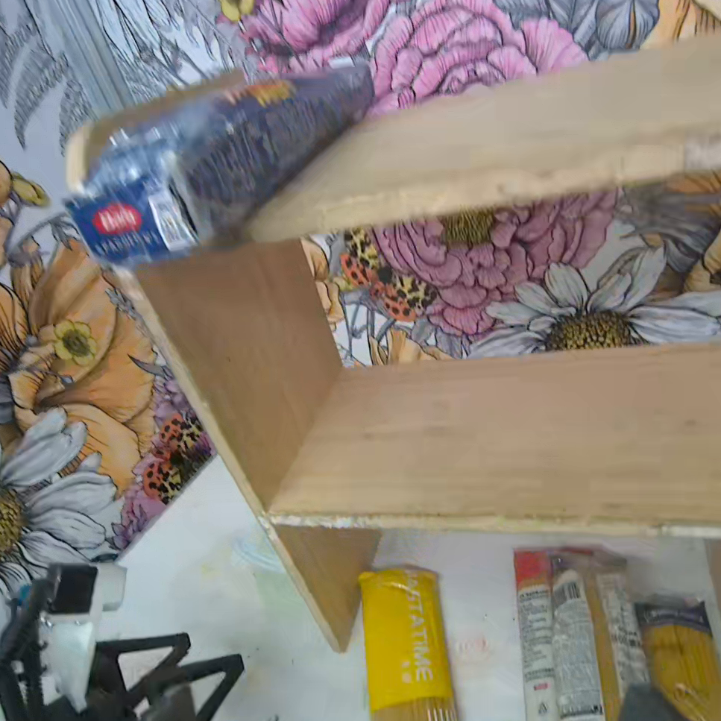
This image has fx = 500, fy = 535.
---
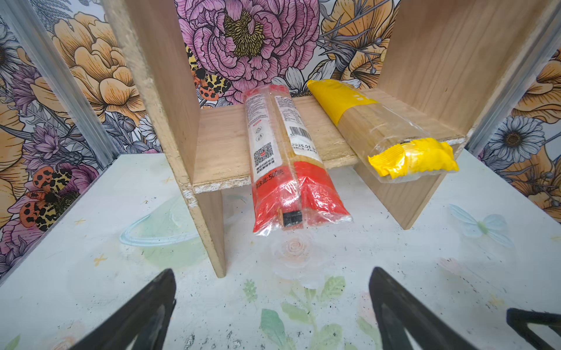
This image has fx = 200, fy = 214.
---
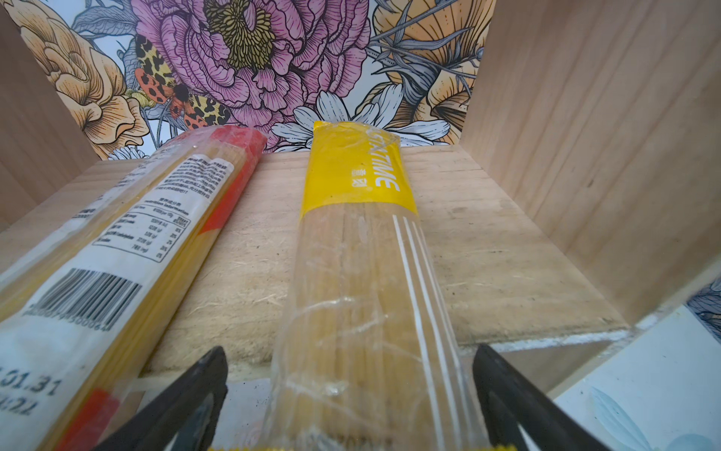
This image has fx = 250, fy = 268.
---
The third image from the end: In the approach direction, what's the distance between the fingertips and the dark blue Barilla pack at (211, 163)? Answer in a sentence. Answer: Measured along the approach axis, the fingertips are short of the dark blue Barilla pack at (211, 163) by 18.3 centimetres.
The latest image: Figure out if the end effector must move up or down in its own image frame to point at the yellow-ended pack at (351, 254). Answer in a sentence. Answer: To line up on the yellow-ended pack at (351, 254), the camera view shows the gripper should go up.
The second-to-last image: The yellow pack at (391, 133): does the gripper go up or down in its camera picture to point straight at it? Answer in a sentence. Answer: From the wrist cam's viewpoint, getting the tool on the yellow pack at (391, 133) means going up.
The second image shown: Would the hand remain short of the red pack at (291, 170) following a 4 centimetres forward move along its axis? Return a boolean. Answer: True
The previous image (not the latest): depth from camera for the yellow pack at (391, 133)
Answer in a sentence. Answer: Measured from the camera, the yellow pack at (391, 133) is 21.7 centimetres away.
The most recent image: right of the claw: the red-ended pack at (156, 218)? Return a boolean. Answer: False
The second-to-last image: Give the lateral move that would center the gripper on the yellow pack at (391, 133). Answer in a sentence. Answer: Centering the tool tip on the yellow pack at (391, 133) calls for a sideways translation of 13.3 centimetres to the right.
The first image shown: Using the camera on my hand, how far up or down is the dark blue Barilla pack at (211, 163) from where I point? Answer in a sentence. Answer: The TCP, moving up or down in the tool frame to center on the dark blue Barilla pack at (211, 163), needs to go 8.5 centimetres up.
